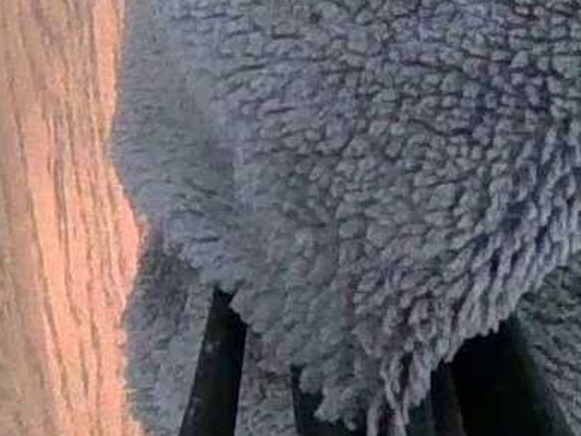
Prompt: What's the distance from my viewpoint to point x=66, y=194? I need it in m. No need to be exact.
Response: Close to 0.51 m.

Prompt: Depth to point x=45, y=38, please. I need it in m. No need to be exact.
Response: It's about 0.48 m away.

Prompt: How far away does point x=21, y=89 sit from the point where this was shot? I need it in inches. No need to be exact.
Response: Close to 19 in.

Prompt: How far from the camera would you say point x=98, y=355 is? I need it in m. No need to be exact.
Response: That's 0.56 m.

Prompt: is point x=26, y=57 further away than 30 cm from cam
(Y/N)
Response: Y.

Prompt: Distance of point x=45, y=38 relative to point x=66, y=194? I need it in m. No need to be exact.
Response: My estimate is 0.08 m.

